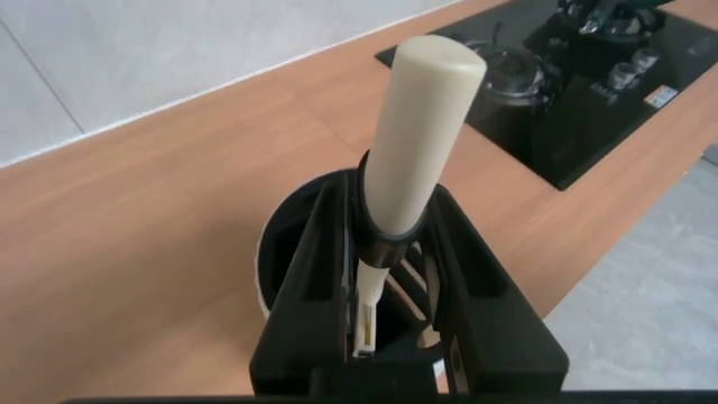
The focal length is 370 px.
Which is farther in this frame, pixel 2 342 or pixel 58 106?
pixel 58 106

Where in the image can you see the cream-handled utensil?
(417, 124)

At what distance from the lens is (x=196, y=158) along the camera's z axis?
534mm

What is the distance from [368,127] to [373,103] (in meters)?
0.063

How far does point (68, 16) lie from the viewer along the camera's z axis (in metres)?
0.461

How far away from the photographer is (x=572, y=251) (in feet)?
1.496

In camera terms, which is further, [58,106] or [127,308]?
[58,106]

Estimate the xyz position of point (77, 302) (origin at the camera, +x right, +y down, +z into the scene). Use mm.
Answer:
(-301, 104, 388)

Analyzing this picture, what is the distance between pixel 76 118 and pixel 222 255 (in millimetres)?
336

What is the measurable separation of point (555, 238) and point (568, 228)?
25mm

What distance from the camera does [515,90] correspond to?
1.870 ft

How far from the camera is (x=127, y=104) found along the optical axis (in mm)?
573

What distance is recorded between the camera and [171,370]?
1.159 feet

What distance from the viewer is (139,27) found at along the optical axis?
52.0cm

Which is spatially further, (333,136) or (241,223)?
(333,136)

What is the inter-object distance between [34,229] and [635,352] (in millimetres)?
1633

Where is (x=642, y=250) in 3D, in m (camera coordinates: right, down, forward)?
(1.170, 0.180, 1.462)

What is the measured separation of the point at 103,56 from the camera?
51.3 centimetres
